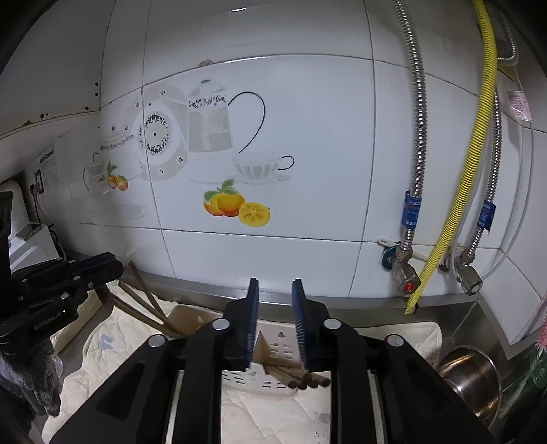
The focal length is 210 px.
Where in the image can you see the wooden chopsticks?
(301, 376)

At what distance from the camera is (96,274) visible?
12.9cm

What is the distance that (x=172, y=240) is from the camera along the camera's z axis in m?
0.344

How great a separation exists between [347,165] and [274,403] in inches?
14.61

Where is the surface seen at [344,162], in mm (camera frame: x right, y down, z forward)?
(88, -86, 238)

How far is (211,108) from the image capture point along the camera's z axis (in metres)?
0.232

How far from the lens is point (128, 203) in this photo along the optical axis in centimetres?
32.6

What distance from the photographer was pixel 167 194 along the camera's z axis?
11.92 inches

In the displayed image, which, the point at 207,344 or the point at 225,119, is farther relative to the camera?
the point at 225,119

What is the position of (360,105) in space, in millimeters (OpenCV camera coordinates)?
(104, -150, 201)

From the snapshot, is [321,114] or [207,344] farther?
[321,114]

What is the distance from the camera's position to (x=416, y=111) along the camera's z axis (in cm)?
15.8

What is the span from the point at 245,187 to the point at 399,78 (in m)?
0.254

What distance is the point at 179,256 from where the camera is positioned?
359 mm

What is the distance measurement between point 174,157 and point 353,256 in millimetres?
302

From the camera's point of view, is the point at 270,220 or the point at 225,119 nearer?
the point at 225,119

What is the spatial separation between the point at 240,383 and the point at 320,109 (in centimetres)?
38.7

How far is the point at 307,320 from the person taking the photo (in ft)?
0.288

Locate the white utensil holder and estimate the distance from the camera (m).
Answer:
(274, 348), 0.281 m
